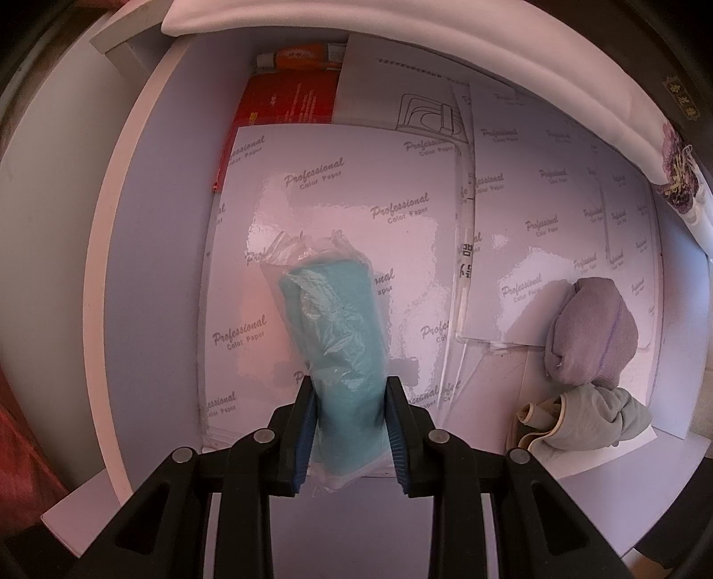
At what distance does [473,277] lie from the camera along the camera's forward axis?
0.141 meters

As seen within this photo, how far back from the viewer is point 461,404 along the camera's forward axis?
0.473ft

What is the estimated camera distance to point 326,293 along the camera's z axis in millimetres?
108

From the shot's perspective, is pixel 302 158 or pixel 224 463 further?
pixel 302 158

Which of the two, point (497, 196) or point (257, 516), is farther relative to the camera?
point (497, 196)

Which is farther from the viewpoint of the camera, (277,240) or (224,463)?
(277,240)

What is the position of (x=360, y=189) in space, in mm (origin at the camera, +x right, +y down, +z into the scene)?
(5, -64, 140)

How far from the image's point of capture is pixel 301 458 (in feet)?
0.228

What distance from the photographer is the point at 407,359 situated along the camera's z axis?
0.142 metres

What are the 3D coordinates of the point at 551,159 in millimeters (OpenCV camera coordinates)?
(142, -105, 136)

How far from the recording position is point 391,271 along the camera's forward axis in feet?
0.463

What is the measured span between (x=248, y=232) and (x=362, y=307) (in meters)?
0.081

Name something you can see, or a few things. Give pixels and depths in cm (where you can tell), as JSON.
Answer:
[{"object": "rolled lilac sock", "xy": [588, 330]}, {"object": "clear plastic bag", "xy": [339, 330]}, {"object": "grey-green sock", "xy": [593, 419]}, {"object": "red packet", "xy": [285, 102], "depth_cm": 13.9}]

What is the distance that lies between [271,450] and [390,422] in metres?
0.046

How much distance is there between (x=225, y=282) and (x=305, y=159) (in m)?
0.083

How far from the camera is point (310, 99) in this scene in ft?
0.457

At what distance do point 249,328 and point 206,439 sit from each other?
0.284 feet

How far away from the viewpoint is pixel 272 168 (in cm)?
14.0
